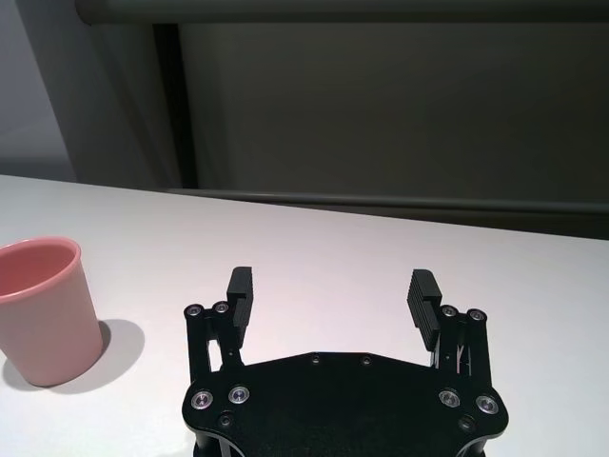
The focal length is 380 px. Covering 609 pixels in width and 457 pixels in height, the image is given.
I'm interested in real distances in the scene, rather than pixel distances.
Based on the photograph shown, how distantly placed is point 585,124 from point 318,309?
32.10 inches

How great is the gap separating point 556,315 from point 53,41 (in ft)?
2.352

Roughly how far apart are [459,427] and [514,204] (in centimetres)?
75.9

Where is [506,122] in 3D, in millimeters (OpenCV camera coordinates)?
(438, -242, 815)

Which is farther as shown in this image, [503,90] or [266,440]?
[503,90]

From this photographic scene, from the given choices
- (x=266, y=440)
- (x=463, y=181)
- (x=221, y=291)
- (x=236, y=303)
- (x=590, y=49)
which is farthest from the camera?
(x=463, y=181)

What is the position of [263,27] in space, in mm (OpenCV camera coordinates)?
(-91, -429, 778)

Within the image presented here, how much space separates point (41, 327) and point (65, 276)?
33mm

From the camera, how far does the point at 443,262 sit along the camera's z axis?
0.373 metres

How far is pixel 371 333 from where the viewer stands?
0.289m

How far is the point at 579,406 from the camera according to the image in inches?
9.26

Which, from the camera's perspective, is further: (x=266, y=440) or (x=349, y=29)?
(x=349, y=29)

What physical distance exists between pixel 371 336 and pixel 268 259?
136 mm

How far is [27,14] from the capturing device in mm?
501

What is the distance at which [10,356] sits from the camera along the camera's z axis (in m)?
0.226

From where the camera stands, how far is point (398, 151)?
880 mm

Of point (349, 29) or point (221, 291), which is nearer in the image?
point (221, 291)

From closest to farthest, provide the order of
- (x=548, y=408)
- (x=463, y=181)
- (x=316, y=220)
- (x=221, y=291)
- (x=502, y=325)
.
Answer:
1. (x=548, y=408)
2. (x=502, y=325)
3. (x=221, y=291)
4. (x=316, y=220)
5. (x=463, y=181)

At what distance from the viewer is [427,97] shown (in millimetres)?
809

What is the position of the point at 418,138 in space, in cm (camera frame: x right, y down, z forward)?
(25.5, -21.6, 85.7)

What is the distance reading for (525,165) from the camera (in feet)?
2.816

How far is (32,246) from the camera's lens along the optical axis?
0.247 meters

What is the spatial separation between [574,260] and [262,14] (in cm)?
55.9
